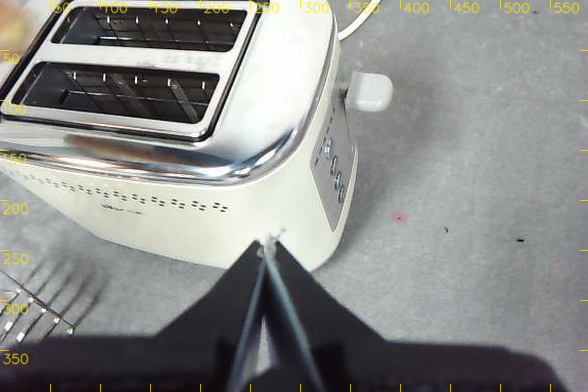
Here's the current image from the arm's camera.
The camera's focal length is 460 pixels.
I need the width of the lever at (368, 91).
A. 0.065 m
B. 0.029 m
B
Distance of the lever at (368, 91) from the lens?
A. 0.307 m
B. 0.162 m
A
